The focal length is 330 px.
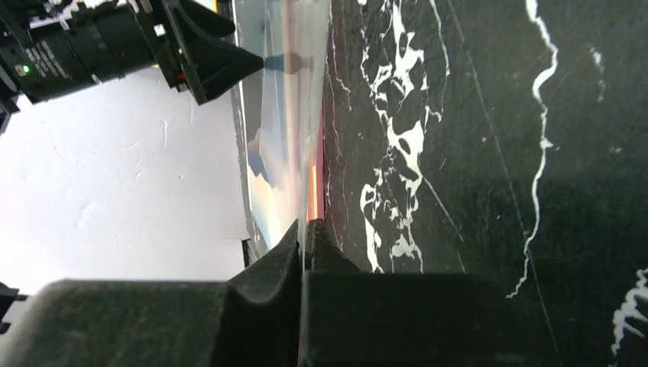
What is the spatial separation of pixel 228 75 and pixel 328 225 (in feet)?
0.637

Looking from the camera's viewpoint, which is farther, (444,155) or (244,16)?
(244,16)

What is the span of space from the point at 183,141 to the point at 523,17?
28.18 inches

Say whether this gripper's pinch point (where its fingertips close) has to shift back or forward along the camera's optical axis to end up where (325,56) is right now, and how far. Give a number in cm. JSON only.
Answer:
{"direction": "forward", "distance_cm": 6.5}

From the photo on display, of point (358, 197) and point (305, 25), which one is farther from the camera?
point (305, 25)

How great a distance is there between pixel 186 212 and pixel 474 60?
28.89 inches

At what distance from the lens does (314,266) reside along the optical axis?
0.089 m

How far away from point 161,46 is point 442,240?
0.983ft

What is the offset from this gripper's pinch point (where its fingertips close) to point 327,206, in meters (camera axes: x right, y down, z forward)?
(0.010, -0.003, 0.100)

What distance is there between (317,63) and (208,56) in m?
0.139

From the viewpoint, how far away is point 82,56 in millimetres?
284

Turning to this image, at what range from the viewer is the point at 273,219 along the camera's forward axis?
0.434 m

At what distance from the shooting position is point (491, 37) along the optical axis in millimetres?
100

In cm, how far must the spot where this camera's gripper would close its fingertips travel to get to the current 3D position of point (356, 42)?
10.2

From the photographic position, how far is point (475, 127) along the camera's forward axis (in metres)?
0.111

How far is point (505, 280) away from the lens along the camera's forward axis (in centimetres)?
10.7

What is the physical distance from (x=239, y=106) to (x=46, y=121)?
38.3 cm

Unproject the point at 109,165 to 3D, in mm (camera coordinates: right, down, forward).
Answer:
(-439, -44, 671)

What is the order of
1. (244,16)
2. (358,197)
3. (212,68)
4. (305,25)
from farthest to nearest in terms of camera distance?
(244,16)
(212,68)
(305,25)
(358,197)

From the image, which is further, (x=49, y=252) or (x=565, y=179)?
(x=49, y=252)

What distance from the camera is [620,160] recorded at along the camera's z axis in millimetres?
74

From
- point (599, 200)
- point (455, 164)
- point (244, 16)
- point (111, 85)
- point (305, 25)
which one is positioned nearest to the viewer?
point (599, 200)

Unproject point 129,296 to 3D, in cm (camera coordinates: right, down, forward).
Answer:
(-1.9, 1.1, 3.2)

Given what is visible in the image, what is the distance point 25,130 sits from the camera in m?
0.614

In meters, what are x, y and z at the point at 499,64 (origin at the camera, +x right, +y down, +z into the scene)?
(0.053, -0.037, 0.099)

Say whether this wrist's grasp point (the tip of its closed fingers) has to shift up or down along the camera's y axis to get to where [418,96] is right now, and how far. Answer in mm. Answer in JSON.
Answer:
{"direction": "up", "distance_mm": 55}

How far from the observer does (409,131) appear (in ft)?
0.474
